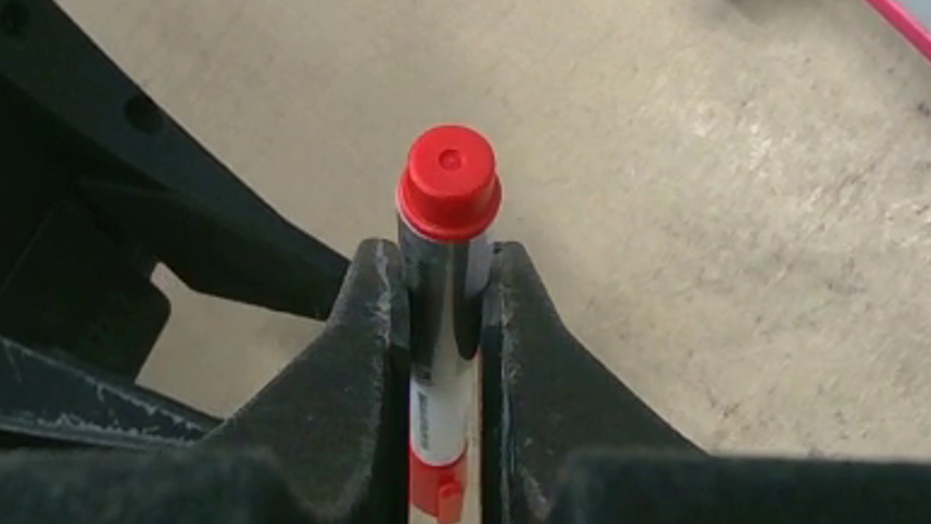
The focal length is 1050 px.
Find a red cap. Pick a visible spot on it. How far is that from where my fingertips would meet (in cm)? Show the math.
Where the fingertips would meet: pixel (447, 337), depth ≈ 14.8 cm
Red cap: pixel (452, 162), depth ≈ 11.2 cm
Forward = object depth - fingertip depth = 11.2 - 14.8 = -3.6 cm
Right of the fingertips ≈ 0.1 cm
Down from the fingertips ≈ -2.5 cm
Straight-line distance = sqrt(forward^2 + right^2 + down^2) = sqrt((-3.6)^2 + 0.1^2 + (-2.5)^2) = 4.4 cm
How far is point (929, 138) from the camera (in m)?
0.216
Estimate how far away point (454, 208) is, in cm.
11.1
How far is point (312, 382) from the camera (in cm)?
9.8
